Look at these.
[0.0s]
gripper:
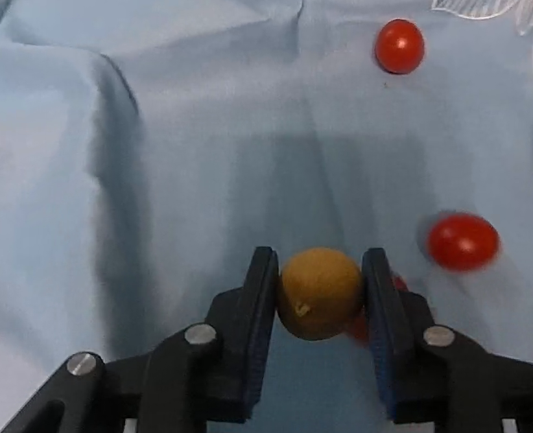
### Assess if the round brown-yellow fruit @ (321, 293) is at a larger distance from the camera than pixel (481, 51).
No

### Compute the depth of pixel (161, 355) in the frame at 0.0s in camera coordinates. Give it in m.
0.077

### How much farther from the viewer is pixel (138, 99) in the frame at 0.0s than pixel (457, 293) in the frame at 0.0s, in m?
0.047

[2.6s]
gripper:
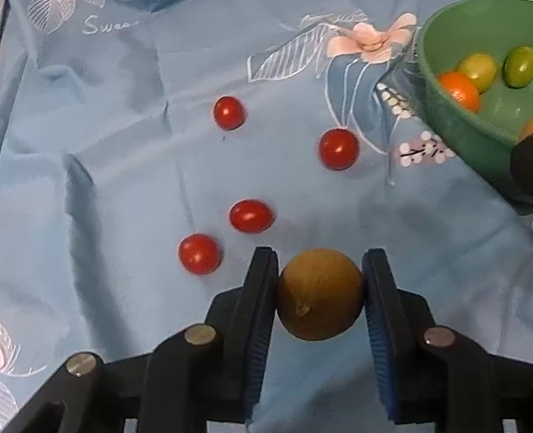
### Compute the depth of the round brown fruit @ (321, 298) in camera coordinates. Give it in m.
0.105

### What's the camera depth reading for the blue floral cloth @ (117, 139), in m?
0.343

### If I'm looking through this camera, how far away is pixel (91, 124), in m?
0.357

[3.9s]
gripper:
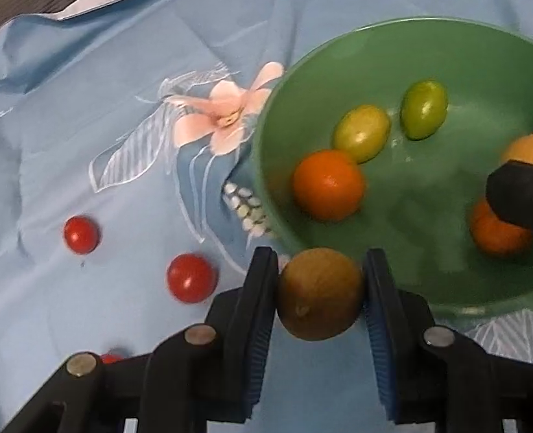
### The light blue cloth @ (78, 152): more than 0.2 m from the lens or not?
Yes

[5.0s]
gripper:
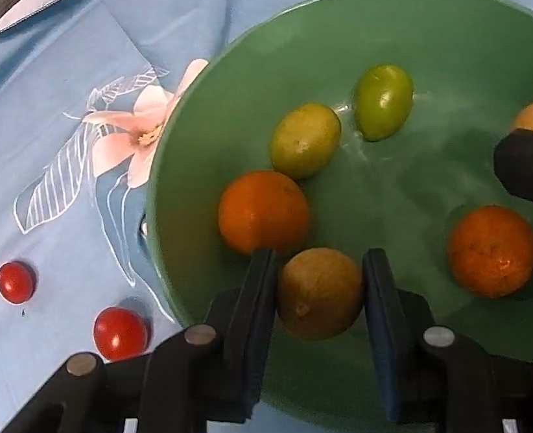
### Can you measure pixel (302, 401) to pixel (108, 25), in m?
0.395

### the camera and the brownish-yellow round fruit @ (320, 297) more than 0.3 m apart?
No

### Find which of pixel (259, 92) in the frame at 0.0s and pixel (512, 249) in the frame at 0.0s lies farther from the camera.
pixel (259, 92) in the frame at 0.0s

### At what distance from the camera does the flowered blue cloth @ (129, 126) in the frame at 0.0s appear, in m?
0.186

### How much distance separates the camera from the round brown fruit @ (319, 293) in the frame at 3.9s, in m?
0.105

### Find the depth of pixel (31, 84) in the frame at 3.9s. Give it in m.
0.452

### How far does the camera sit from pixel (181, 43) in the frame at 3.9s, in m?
0.395

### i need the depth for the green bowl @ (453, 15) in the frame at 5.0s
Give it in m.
0.172

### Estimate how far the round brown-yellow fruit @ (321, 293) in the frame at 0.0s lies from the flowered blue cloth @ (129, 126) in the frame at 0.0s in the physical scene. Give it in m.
0.132

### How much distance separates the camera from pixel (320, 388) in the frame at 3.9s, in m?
0.196

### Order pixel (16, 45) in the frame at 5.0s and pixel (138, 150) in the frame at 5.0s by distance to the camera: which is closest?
pixel (138, 150) in the frame at 5.0s

